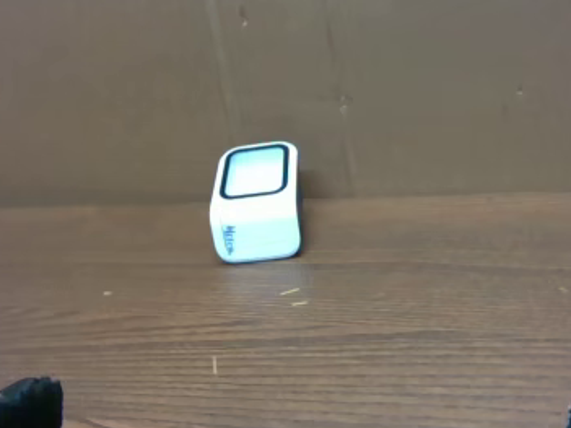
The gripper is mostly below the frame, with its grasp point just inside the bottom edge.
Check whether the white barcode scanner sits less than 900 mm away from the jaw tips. yes
